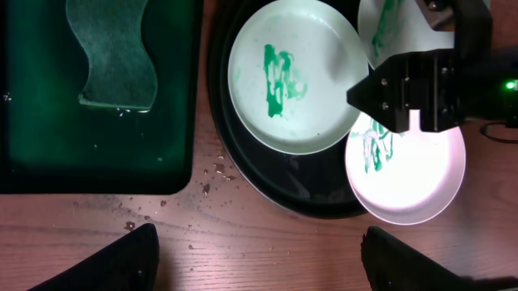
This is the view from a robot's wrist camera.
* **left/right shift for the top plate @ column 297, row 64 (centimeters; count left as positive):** -4
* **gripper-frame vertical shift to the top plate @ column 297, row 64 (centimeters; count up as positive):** +2
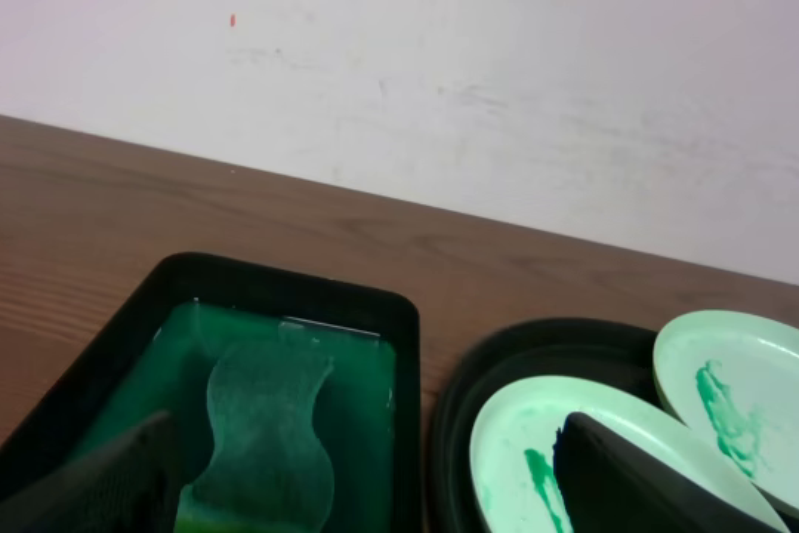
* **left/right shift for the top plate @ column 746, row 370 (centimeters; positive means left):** -31
